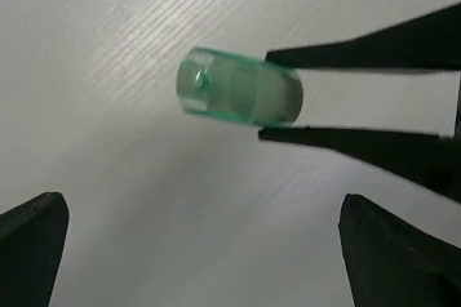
Approach-axis distance from fingertips to the green capsule near (221, 84), please. 1.3 in
